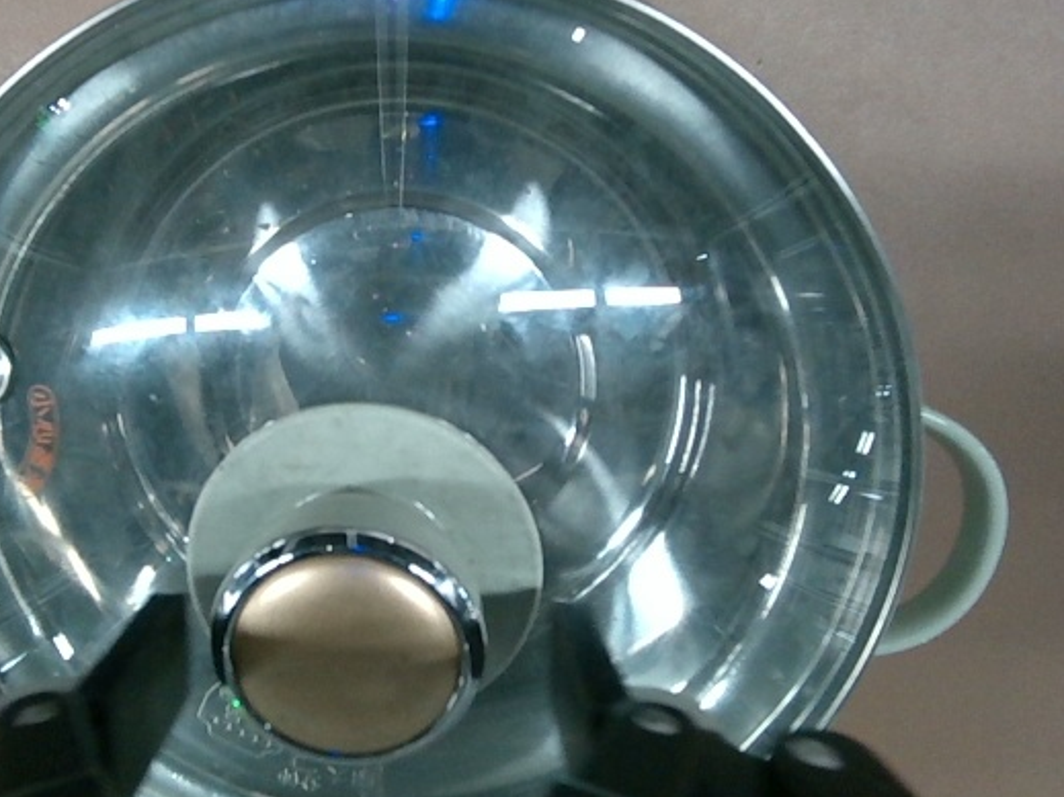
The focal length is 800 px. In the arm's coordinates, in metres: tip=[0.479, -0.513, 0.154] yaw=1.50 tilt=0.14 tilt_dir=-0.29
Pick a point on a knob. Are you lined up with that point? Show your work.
Knob: at (361, 693)
Where the gripper would land: (368, 657)
Gap right in the picture: about 0.003 m
Gap up in the picture: about 0.015 m (as if seen from straight overhead; perspective puts the point's pixel below the landing spot)
Picture right, in the arm's axes = (cos(yaw), sin(yaw)) = (cos(1.50), sin(1.50)) = (0.071, 0.997)
Picture up, in the arm's axes = (-sin(yaw), cos(yaw)) = (-0.997, 0.071)
Move = gap right * picture right + gap up * picture up = 0.003 * (0.071, 0.997) + 0.015 * (-0.997, 0.071) = (-0.015, 0.004) m
New position = tip + move = (0.479, -0.513) + (-0.015, 0.004) = (0.464, -0.509) m
Length of the move = sqrt((-0.015)^2 + 0.004^2) = 0.016 m
Lined up (within 0.02 m)? 0.016 < 0.02, so yes
